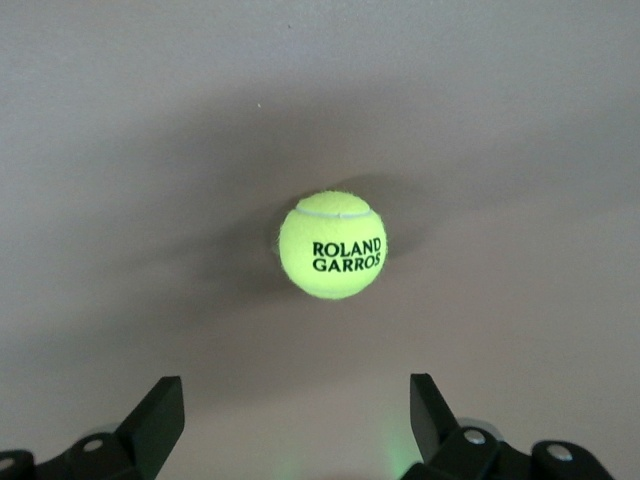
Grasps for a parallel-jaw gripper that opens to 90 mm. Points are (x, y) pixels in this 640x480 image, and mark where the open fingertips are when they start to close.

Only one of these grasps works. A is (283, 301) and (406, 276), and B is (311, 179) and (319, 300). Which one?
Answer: B

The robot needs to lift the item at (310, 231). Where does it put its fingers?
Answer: [[262, 248], [402, 236]]

